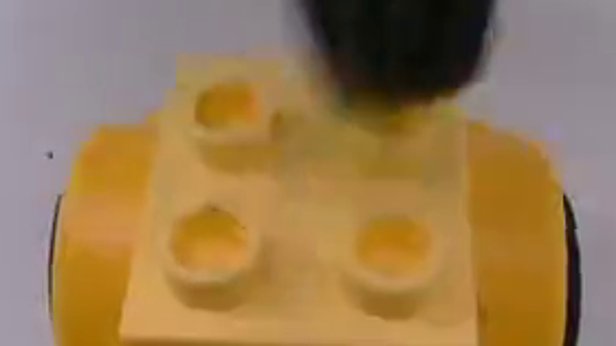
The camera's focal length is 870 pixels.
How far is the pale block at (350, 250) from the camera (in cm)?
8.4
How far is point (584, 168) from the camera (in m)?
0.14
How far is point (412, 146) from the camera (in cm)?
8.7
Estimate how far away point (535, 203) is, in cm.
9.7
